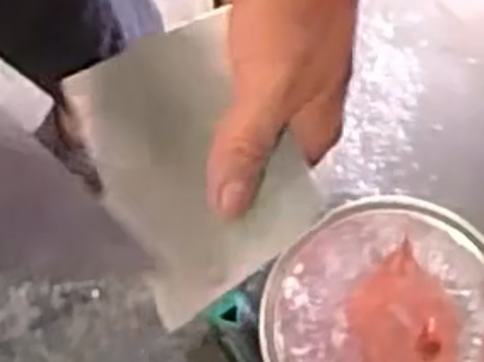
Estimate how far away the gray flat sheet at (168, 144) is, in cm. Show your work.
Endpoints: (135, 43), (251, 276)
Actual span: about 11.2 cm
Apparent span = sqrt((251 - 135)^2 + (276 - 43)^2) = 260 px
Focal length: about 990 px
Depth = focal length * actual span / apparent span = 990 * 11.2 / 260 = 42.6 cm
